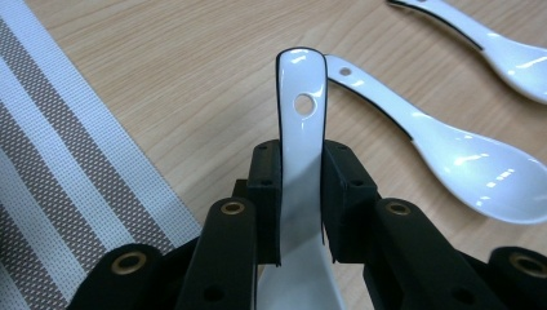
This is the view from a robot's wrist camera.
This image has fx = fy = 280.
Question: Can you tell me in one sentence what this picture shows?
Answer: A black gripper holds a white spoon by its handle above a light wooden surface, with two more white spoons to the right and a striped placemat on the left.

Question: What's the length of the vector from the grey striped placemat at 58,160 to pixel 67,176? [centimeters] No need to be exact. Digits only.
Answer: 1

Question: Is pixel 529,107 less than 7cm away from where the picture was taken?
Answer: nope

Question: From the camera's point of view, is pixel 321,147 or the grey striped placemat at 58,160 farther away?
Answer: grey striped placemat at 58,160

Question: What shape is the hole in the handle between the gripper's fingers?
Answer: The hole is round.

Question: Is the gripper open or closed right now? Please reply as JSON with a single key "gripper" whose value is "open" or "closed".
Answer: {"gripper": "closed"}

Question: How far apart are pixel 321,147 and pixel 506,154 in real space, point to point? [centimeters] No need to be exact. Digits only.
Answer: 11

